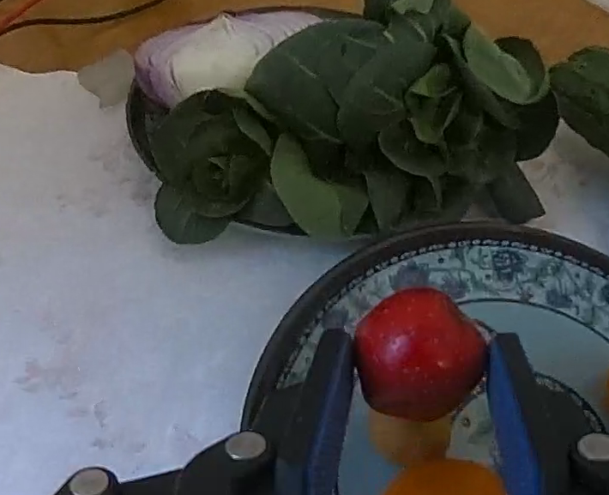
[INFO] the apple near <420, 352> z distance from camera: 10.8 cm
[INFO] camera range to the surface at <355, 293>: 17.4 cm
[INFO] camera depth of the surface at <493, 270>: 18.7 cm
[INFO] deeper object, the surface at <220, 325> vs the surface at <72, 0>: The surface at <72, 0>
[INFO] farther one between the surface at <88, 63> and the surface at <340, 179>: The surface at <88, 63>
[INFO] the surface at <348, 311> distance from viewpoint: 17.2 cm
